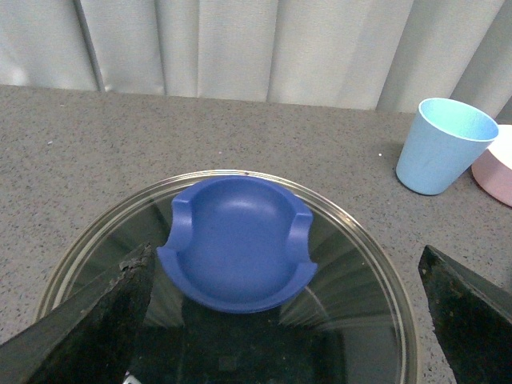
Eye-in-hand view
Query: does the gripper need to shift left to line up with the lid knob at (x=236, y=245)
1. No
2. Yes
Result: 2
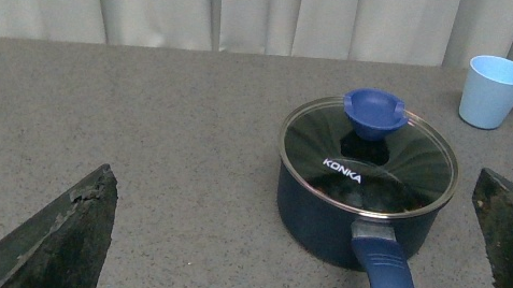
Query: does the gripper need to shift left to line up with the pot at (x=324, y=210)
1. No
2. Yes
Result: 1
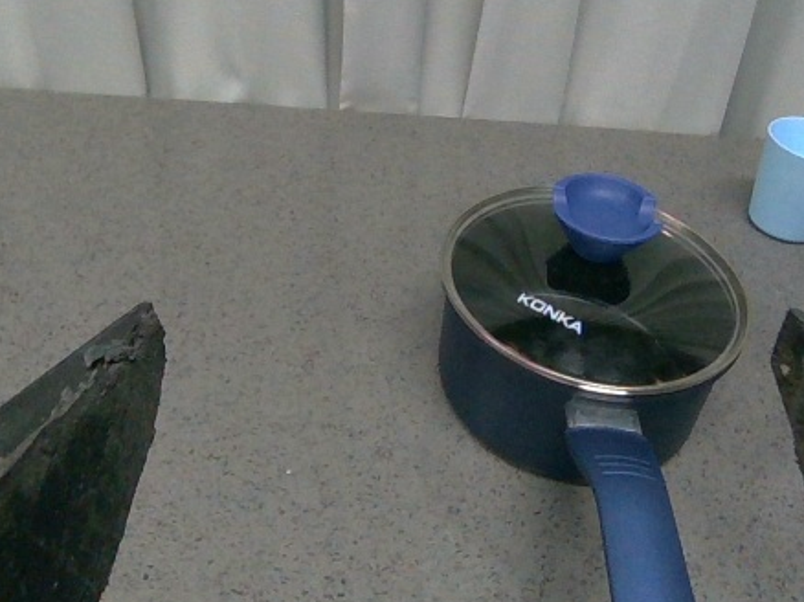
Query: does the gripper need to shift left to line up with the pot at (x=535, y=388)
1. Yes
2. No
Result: 2
